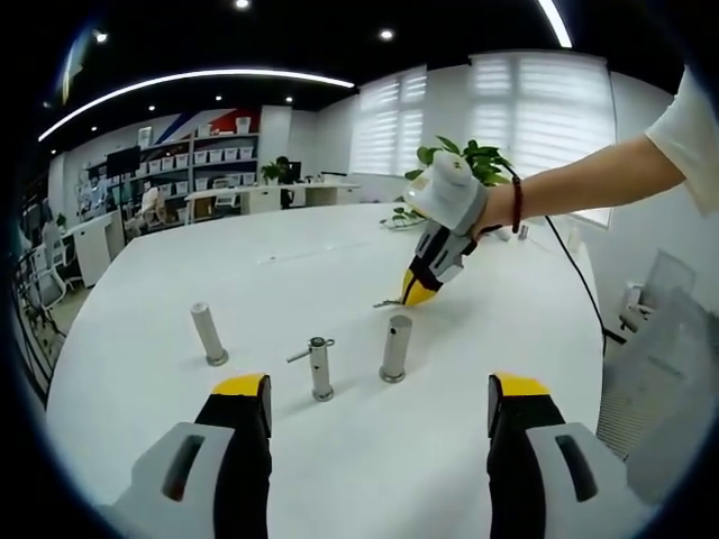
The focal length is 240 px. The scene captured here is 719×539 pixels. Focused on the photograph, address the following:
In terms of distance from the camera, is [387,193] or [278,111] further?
[278,111]

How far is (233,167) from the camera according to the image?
3992 mm

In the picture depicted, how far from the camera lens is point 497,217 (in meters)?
0.23

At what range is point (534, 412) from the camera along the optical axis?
0.06 meters

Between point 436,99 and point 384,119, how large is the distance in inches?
42.24

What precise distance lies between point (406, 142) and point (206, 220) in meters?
3.88

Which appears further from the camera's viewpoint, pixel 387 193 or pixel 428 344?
pixel 387 193

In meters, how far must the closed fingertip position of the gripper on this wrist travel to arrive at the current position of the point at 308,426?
0.09

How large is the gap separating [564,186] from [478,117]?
273.9 centimetres

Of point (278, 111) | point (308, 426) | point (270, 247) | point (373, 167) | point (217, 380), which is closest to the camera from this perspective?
point (308, 426)

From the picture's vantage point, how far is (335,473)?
11.9 cm

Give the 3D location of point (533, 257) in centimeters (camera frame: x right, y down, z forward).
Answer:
(51.6, -5.2, 65.5)

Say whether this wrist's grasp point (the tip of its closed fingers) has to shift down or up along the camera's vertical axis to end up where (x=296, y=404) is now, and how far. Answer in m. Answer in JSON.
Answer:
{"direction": "down", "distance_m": 0.053}

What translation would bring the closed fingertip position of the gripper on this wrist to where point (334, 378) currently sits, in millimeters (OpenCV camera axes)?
(-42, 40, 89)

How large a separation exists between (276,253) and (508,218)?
17.82 inches

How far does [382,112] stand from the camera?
3272 mm

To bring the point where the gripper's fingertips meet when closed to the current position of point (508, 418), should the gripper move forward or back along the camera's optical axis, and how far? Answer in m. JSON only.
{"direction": "back", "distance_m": 0.050}

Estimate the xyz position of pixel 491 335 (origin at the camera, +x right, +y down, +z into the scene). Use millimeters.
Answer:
(153, 82, 281)

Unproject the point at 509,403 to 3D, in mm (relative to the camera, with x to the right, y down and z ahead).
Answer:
(54, 53, 75)

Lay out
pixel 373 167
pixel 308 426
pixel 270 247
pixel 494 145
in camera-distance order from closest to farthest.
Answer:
pixel 308 426
pixel 270 247
pixel 494 145
pixel 373 167

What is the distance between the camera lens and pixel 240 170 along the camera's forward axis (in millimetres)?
4124

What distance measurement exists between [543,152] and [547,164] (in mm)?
135

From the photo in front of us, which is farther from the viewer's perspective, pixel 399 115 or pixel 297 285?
pixel 399 115

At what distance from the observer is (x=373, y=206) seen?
4.169 feet

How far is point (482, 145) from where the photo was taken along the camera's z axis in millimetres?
2181

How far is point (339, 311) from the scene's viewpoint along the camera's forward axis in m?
0.31

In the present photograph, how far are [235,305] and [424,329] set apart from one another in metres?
0.26
